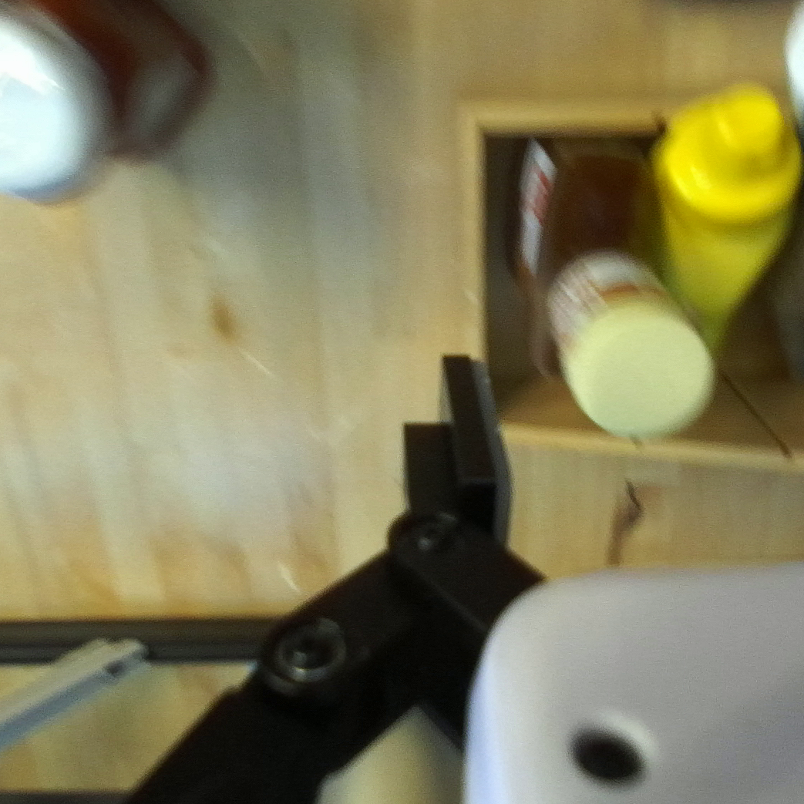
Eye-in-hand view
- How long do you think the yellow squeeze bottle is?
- My estimate is 7.2 cm.
